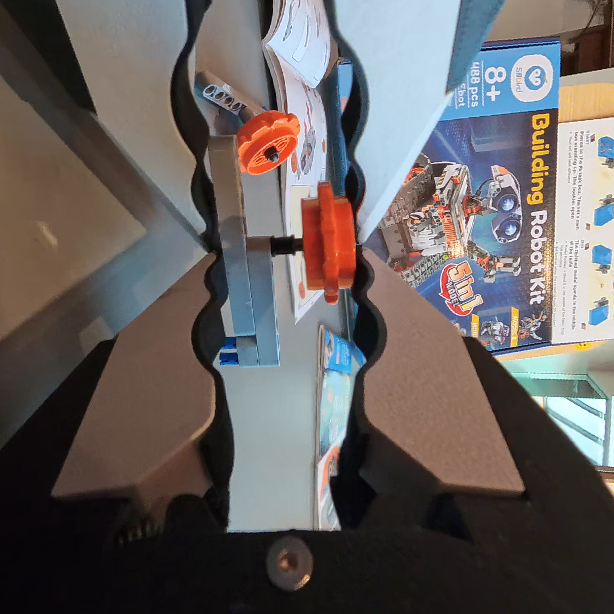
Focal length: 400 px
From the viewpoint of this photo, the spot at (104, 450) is 7 centimetres away.
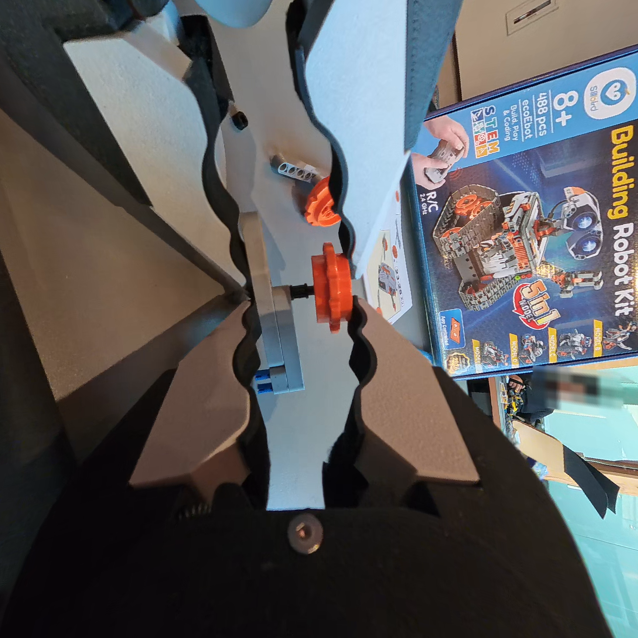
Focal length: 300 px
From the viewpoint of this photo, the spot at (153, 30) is 7 centimetres away.
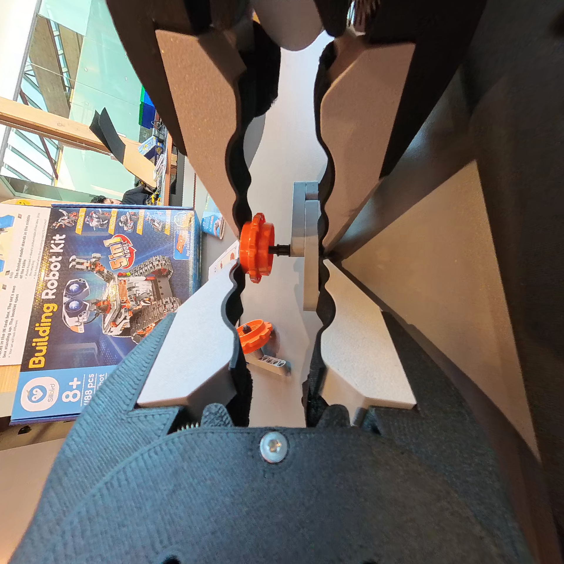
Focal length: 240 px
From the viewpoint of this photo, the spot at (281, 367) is 17 centimetres away.
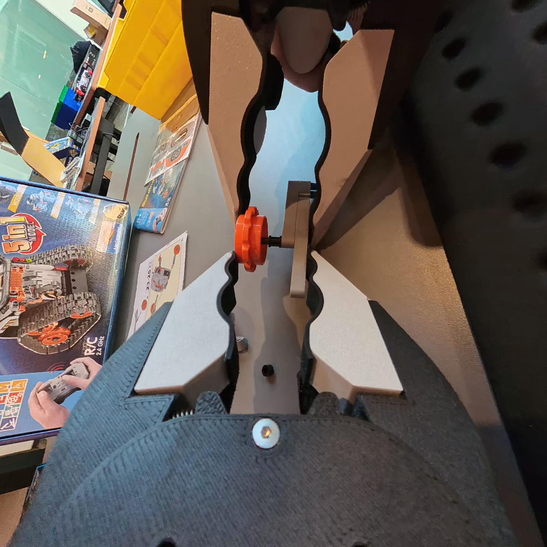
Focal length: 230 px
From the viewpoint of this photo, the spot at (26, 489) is 313 centimetres away.
